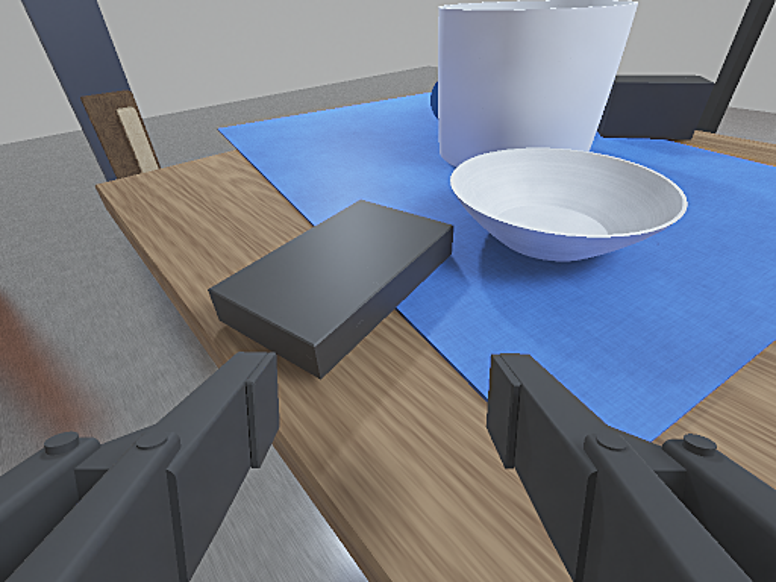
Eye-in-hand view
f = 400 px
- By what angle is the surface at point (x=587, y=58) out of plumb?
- approx. 2°
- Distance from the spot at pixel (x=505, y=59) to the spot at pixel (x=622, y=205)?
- approx. 14.6 centimetres
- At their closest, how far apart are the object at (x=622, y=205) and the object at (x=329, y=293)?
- approx. 1.3 centimetres
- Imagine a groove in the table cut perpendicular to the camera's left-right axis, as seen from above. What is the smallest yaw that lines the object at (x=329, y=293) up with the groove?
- approx. 36°
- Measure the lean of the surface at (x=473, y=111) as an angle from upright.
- approx. 4°
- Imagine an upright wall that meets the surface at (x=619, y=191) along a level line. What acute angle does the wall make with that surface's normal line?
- approx. 47°
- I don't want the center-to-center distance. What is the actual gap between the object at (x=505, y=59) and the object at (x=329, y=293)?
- approx. 14.2 centimetres
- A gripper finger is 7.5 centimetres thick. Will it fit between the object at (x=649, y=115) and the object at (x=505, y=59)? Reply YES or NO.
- NO
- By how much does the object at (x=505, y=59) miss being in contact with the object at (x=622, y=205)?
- approx. 2.9 centimetres
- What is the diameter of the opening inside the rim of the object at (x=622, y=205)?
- approx. 14.2 centimetres
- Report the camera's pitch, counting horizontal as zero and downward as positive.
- approx. 37°
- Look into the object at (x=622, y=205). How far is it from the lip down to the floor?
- approx. 3.5 centimetres
